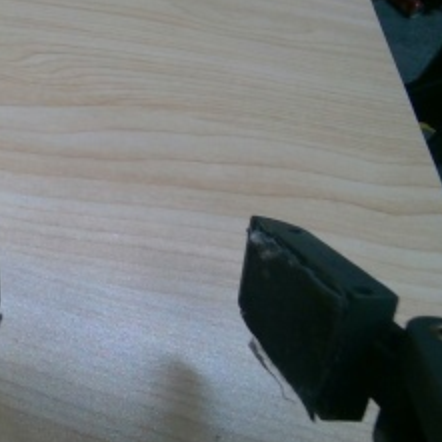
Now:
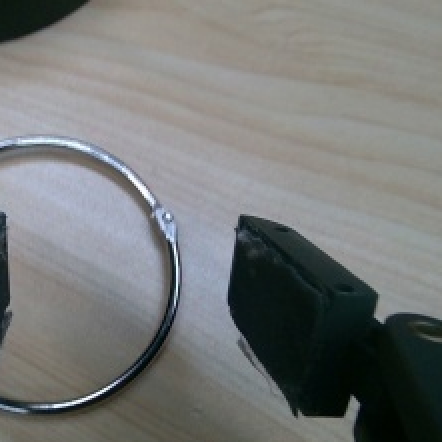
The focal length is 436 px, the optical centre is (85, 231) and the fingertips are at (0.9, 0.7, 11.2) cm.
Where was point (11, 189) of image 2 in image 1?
out of view
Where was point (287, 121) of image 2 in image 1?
[56, 140]
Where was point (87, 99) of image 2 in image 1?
out of view
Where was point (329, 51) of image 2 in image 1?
[89, 80]
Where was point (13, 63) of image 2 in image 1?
out of view
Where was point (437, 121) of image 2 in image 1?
[188, 120]
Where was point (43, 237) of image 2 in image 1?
out of view
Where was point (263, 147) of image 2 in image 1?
[35, 165]
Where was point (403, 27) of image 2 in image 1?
[148, 56]
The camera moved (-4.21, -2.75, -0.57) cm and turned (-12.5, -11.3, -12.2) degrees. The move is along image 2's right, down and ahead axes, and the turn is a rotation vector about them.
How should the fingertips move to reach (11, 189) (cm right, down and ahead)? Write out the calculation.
Same point in image 1: out of view, so can't triangulate
Depth: about 14.9 cm
Right of the camera = (x - centre x) * depth / focal length = (11 - 85) * 14.9 / 436 = -2.5 cm
Down from the camera = (y - centre y) * depth / focal length = (189 - 231) * 14.9 / 436 = -1.4 cm
Offset = (right, down, depth) - fingertips = (-2.5, -1.4, 14.9) - (0.9, 0.7, 11.2) = (-3.4, -2.1, 3.7) cm
Would closing now pinch that exact spot? no
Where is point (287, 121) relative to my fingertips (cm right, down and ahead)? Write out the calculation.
Same point in image 1: (56, 140)
Lens distortion: small
With the camera's turn undone = (56, 140) rotated by (12.5, 11.3, 12.2) degrees = (176, 38)
Parallax in x = 176 - 287 = -111 px
Pixels from centre = 176 - 85 = 91 px
Depth = (focal length * move right - pixels from centre * move ahead) / parallax = (436 * (-4.21) - 91 * (-0.57)) / (-111) = (-1835.56 - (-51.87)) / (-111) = -1783.69 / (-111) = 16.1 cm
Right of the camera = (x - centre x) * depth / focal length = (287 - 85) * 16.1 / 436 = 7.5 cm
Down from the camera = (y - centre y) * depth / focal length = (121 - 231) * 16.1 / 436 = -4.1 cm
Offset = (right, down, depth) - fingertips = (7.5, -4.1, 16.1) - (0.9, 0.7, 11.2) = (6.6, -4.8, 4.9) cm
Would closing now pinch that exact spot? no
